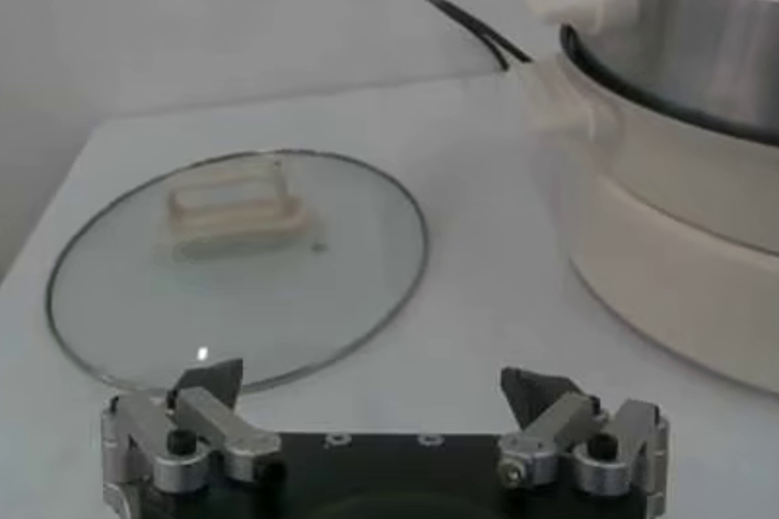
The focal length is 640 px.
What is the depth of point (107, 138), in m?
0.65
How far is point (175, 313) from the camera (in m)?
0.41
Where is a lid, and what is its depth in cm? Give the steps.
Position in the image: (251, 261)
Endpoints: (47, 301), (427, 243)
Span in the image = √((427 − 47)² + (301 − 243)²) = 384 px
Actual span ≈ 26.6 cm
Depth = focal length × actual span / span in the image = 640 × 26.6 / 384 = 44.3 cm
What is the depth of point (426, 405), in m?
0.34
